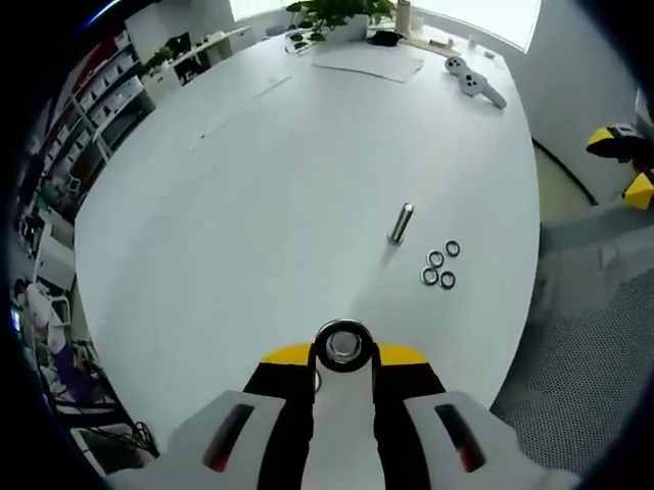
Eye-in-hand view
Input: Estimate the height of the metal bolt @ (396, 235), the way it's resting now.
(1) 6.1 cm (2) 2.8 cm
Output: 1
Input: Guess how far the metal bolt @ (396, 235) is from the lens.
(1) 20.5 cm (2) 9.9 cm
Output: 1
